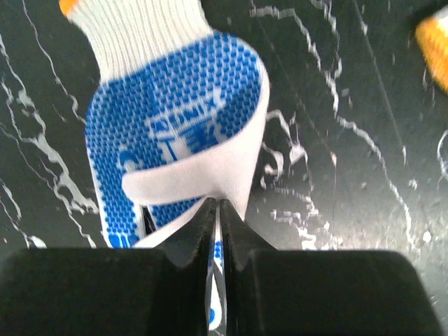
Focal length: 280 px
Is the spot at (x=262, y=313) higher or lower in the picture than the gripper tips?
Lower
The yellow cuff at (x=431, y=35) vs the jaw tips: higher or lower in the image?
Higher
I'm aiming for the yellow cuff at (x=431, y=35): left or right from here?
Right
